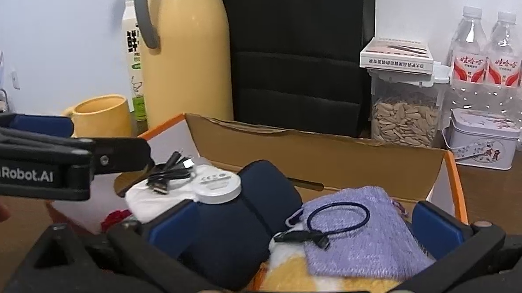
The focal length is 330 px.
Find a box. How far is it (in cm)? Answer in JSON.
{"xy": [408, 100], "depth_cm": 44.8}
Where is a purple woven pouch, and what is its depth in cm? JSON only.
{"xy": [381, 250], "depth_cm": 20.6}
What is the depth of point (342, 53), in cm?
46.7
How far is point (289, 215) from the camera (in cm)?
29.2
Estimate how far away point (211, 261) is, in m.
0.215
